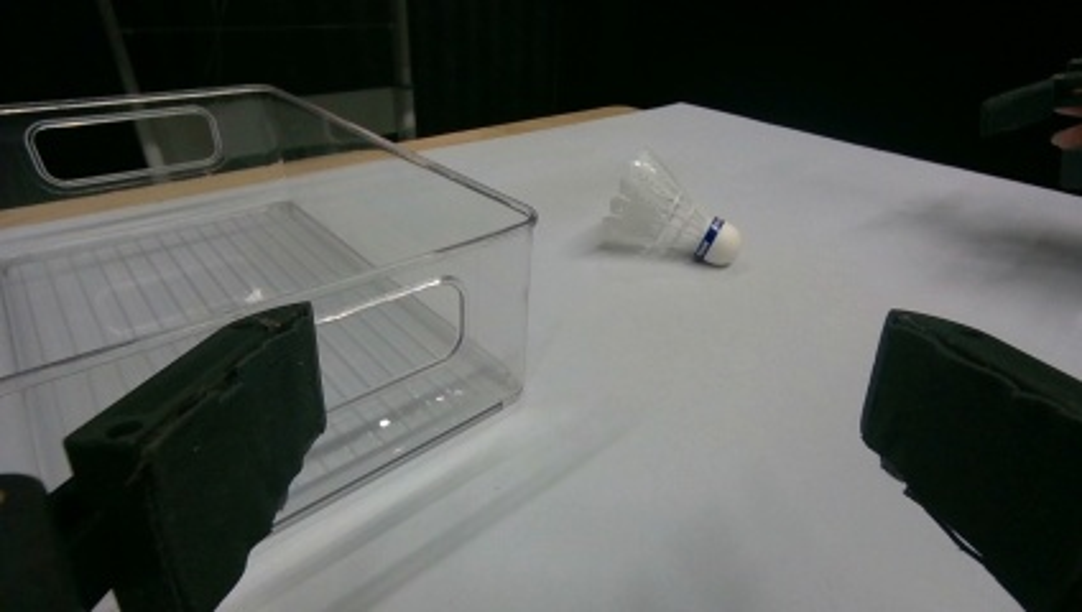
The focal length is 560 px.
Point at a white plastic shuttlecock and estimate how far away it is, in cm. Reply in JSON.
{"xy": [654, 223], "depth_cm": 33.3}
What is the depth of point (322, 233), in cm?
34.4
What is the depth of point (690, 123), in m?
0.63
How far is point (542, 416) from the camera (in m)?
0.22
